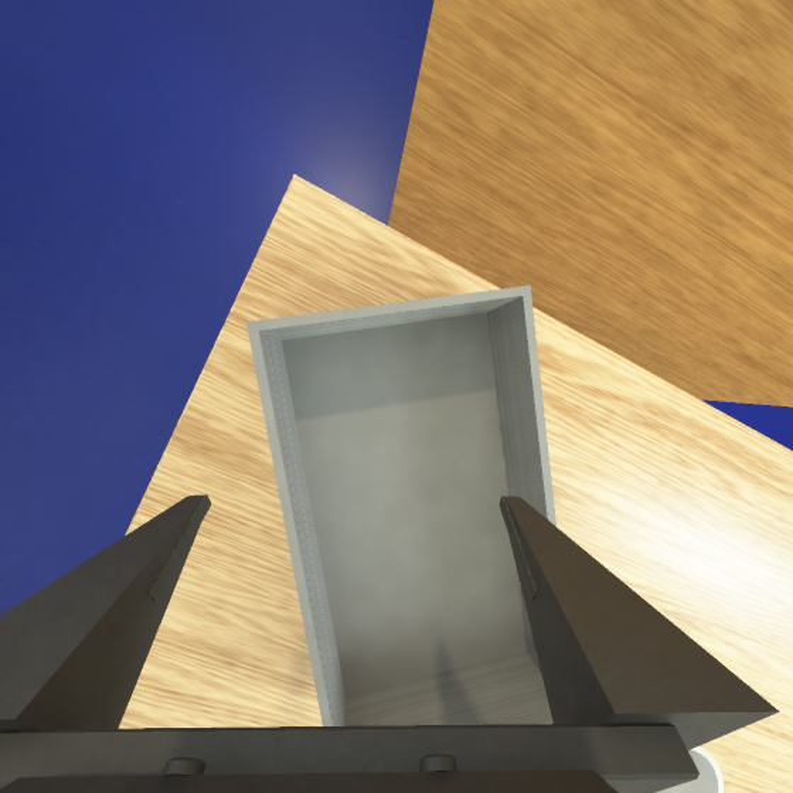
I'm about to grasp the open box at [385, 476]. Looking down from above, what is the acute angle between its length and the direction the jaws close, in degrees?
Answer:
81
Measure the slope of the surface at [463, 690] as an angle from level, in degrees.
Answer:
90
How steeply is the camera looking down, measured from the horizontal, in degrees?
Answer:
82
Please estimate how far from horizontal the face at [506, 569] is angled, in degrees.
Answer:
0
